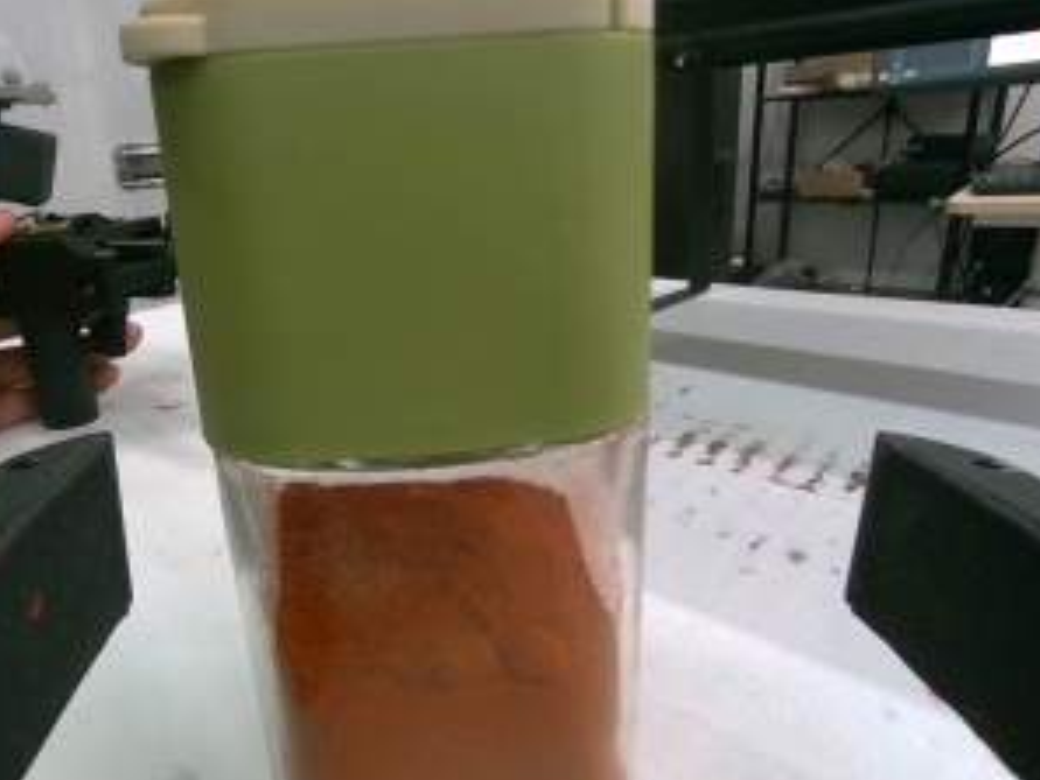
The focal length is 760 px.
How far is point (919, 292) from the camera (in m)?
2.635
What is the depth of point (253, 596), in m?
0.104
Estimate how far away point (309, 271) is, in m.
0.085
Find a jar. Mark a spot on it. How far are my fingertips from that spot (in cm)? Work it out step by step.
Where the fingertips would meet: at (476, 459), depth ≈ 11.2 cm
Jar: at (428, 431), depth ≈ 9.1 cm
Ahead = object depth - fingertip depth = 9.1 - 11.2 = -2.1 cm
Right of the fingertips ≈ -0.7 cm
Down from the fingertips ≈ -0.5 cm
Straight-line distance = sqrt(ahead^2 + right^2 + down^2) = sqrt((-2.1)^2 + (-0.7)^2 + (-0.5)^2) = 2.3 cm
